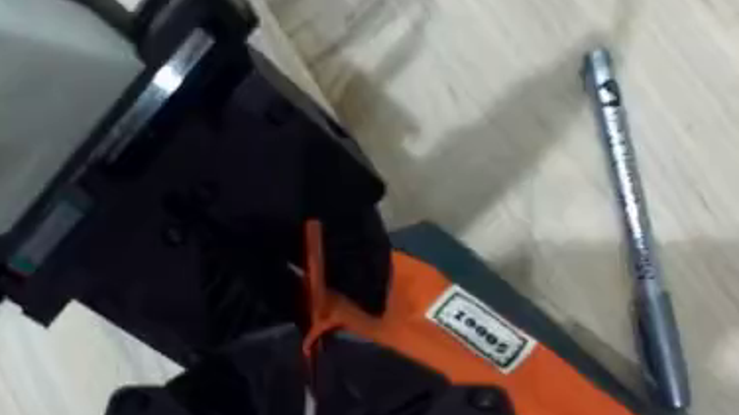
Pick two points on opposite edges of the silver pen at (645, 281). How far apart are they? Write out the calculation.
True span ≈ 14.1 cm
Endpoints: (596, 50), (673, 407)
Span in the image = √((673 - 596)² + (407 - 50)²) = 365 px
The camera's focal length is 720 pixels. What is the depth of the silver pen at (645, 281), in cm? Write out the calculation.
Depth = focal length × true span / span in the image = 720 × 14.1 / 365 = 27.8 cm
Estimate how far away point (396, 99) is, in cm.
31.4
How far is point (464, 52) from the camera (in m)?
0.30
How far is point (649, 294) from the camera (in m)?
0.28
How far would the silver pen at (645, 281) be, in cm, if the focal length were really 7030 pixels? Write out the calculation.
Depth = focal length × true span / span in the image = 7030 × 14.1 / 365 = 271.6 cm
